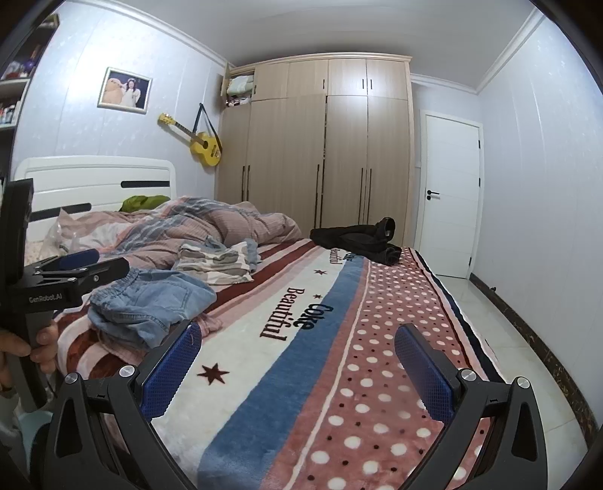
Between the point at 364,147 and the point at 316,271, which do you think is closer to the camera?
the point at 316,271

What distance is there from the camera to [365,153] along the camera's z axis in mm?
2000

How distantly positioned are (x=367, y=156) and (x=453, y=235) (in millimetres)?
1494

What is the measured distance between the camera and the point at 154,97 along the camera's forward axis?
1.426 meters

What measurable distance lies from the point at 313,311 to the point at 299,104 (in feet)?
7.447

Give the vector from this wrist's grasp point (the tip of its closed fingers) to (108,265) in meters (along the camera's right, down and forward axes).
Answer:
(-0.161, -0.028, 0.020)

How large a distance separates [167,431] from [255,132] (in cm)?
262.5

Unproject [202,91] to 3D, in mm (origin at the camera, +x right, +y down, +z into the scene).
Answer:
(-1056, -1845, 1961)

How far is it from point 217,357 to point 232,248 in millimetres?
566

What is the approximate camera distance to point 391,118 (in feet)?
5.985

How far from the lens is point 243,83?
6.926 feet

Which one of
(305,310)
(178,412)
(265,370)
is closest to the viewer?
(178,412)

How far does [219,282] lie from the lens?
2.381 ft

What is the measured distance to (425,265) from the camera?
103.3cm

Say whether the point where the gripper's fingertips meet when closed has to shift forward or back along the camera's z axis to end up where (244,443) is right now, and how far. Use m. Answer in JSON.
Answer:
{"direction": "forward", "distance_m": 0.079}

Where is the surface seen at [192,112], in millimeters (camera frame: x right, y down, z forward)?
(-1109, -1539, 1946)

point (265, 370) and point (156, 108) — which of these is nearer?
point (265, 370)

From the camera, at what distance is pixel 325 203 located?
2240 millimetres

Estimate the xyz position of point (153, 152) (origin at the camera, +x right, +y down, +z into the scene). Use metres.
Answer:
(-1.284, -0.933, 1.634)

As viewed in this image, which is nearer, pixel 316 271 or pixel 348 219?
pixel 316 271

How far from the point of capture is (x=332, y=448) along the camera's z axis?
20.4 centimetres

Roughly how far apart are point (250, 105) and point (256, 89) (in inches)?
8.31

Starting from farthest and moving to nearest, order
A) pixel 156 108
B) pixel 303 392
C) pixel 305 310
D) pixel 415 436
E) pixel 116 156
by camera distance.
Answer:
pixel 156 108, pixel 116 156, pixel 305 310, pixel 303 392, pixel 415 436

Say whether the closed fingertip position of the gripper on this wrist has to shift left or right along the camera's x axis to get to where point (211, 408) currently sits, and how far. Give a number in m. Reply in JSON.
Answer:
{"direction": "left", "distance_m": 0.119}

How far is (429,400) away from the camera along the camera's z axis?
0.068 meters

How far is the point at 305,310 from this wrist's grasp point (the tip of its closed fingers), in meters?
0.460

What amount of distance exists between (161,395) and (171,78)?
255.8cm
